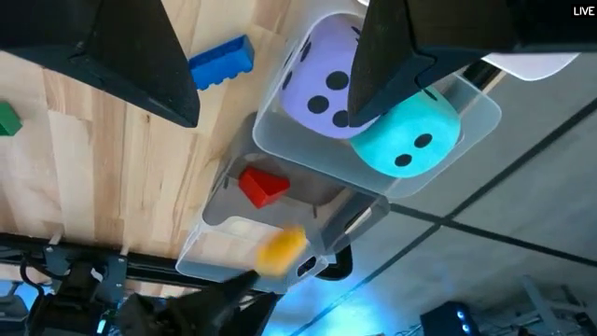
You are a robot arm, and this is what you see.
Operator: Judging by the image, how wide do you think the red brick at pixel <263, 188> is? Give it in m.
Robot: 0.059
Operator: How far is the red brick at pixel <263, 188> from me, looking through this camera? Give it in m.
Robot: 0.394
